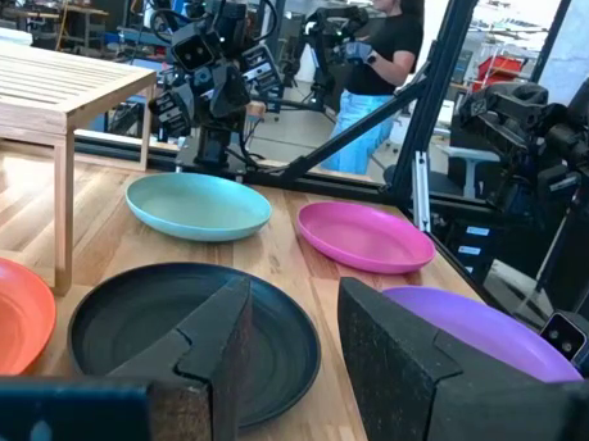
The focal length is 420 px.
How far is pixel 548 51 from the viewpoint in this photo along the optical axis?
2465 mm

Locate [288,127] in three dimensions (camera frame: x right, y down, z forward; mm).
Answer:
(-55, -698, 3138)

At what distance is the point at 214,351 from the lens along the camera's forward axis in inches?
2.53

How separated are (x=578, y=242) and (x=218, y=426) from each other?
2.946 metres

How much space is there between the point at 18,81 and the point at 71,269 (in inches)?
7.23

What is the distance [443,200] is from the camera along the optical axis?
870 mm

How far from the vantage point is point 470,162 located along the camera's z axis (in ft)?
7.231

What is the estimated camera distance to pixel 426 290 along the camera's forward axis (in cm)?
46.8

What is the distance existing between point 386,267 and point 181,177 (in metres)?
0.336

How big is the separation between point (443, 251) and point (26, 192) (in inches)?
24.19

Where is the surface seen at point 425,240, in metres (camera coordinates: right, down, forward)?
(0.190, 0.029, 0.623)

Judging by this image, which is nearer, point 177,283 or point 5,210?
point 177,283

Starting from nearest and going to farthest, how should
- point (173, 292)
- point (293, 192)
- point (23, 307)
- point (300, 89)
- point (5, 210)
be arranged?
point (23, 307) < point (173, 292) < point (5, 210) < point (293, 192) < point (300, 89)

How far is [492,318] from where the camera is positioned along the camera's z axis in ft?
1.509

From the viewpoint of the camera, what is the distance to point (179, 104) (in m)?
0.560

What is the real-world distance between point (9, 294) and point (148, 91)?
0.410m

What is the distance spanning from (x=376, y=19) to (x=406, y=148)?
5.137ft

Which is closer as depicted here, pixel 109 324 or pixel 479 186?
pixel 109 324

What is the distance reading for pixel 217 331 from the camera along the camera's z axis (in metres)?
0.072

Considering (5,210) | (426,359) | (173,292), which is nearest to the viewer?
(426,359)

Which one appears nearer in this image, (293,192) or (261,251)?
(261,251)

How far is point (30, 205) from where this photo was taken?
19.99 inches

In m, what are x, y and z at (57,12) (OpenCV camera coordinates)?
(-2.484, -2.184, 4.142)
